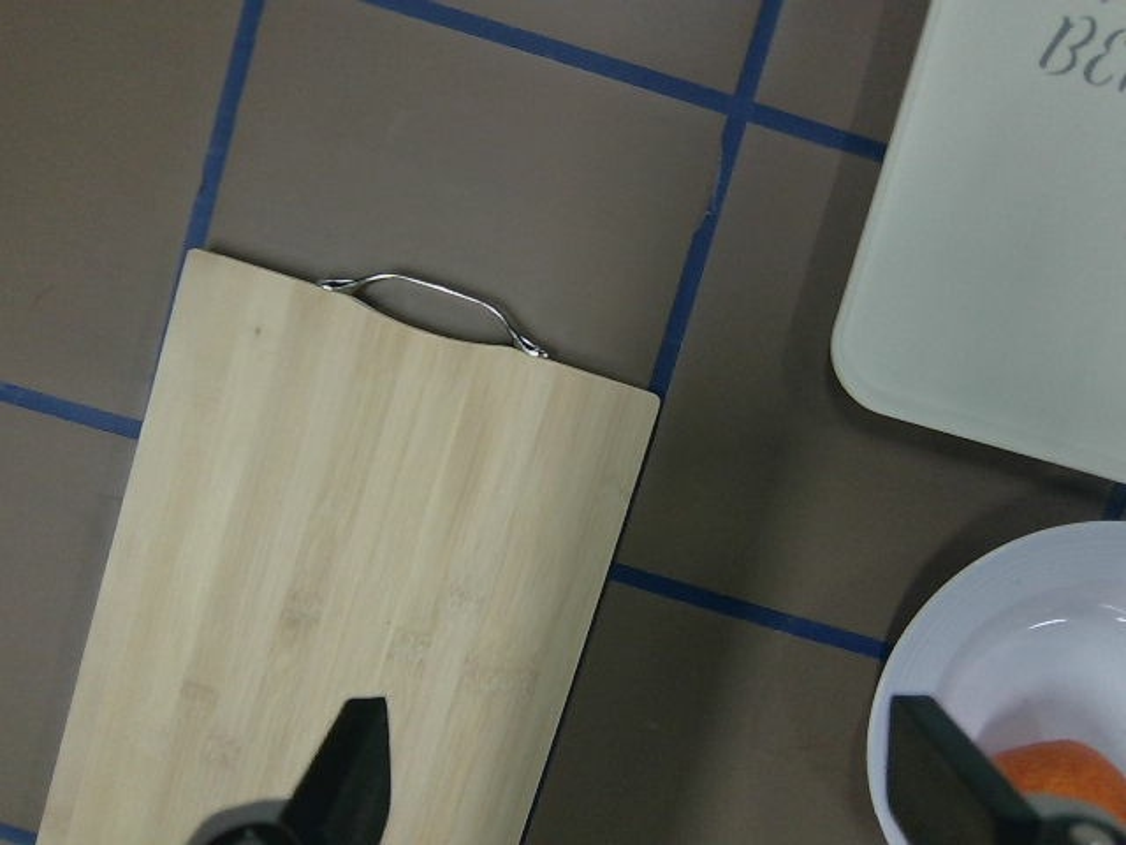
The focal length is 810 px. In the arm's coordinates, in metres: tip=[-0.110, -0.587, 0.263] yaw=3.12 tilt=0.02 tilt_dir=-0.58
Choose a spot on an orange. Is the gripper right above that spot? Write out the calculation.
Orange: pixel (1061, 766)
Going straight down, the gripper lands at: (600, 491)
Gap right in the image ~ 0.232 m
Gap up in the image ~ -0.140 m
Image right, in the arm's axes = (cos(yaw), sin(yaw)) = (cos(3.12), sin(3.12)) = (-1.000, 0.022)
Image up, in the arm's axes = (-sin(yaw), cos(yaw)) = (-0.022, -1.000)
Move = gap right * image right + gap up * image up = 0.232 * (-1.000, 0.022) + (-0.140) * (-0.022, -1.000) = (-0.229, 0.145) m
Target = tip + move = (-0.110, -0.587) + (-0.229, 0.145) = (-0.339, -0.442) m
Length of the move = sqrt((-0.229)**2 + 0.145**2) = 0.271 m
Lined up (within 0.02 m)? 0.271 >= 0.02, so no
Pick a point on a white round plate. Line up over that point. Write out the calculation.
White round plate: pixel (1017, 643)
Going straight down, the gripper lands at: (600, 491)
Gap right in the image ~ 0.215 m
Gap up in the image ~ -0.081 m
Image right, in the arm's axes = (cos(yaw), sin(yaw)) = (cos(3.12), sin(3.12)) = (-1.000, 0.022)
Image up, in the arm's axes = (-sin(yaw), cos(yaw)) = (-0.022, -1.000)
Move = gap right * image right + gap up * image up = 0.215 * (-1.000, 0.022) + (-0.081) * (-0.022, -1.000) = (-0.213, 0.086) m
Target = tip + move = (-0.110, -0.587) + (-0.213, 0.086) = (-0.323, -0.501) m
Length of the move = sqrt((-0.213)**2 + 0.086**2) = 0.230 m
Lined up before the move (within 0.02 m)? 0.230 >= 0.02, so no
